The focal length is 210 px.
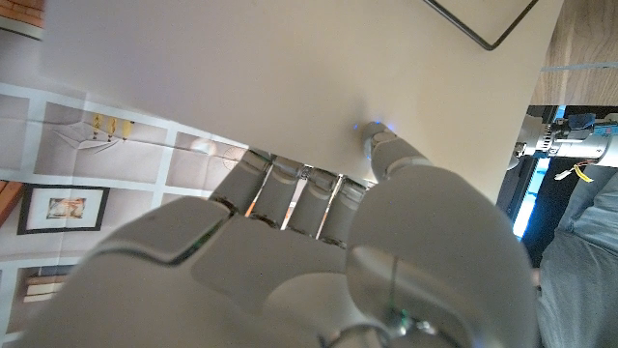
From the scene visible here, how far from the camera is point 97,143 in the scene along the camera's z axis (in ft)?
1.399

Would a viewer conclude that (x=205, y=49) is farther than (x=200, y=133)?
No

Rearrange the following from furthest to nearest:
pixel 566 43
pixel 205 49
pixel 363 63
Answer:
pixel 566 43 → pixel 363 63 → pixel 205 49

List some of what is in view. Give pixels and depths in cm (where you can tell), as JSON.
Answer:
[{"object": "holder wire", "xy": [491, 47]}, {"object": "folder", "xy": [291, 68], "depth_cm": 12.0}]

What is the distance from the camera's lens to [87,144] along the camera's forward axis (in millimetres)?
419

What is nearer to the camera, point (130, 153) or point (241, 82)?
point (241, 82)

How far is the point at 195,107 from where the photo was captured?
110 millimetres

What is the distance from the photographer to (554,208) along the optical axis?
5.360 ft

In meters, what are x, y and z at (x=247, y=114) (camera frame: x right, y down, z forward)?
(-0.036, -0.034, 0.118)

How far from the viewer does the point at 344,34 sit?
0.125 m

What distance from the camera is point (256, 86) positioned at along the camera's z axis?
11.7 cm

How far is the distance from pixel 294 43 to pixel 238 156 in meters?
0.508

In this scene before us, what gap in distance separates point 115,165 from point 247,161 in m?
0.504

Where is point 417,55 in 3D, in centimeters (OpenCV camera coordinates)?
(6.9, -7.7, 14.2)

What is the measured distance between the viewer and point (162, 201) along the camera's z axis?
515mm

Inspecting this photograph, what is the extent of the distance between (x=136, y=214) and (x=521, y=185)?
237.1 cm

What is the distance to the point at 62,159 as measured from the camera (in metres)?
0.406
